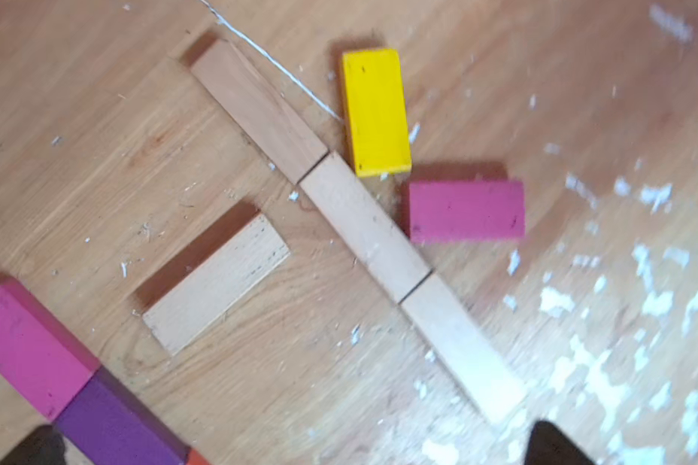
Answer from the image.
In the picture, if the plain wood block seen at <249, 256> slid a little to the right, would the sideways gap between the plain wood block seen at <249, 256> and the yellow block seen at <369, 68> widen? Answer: No.
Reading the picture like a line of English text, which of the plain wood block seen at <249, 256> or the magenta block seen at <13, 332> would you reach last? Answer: The plain wood block.
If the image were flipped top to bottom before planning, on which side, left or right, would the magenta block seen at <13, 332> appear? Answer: Left.
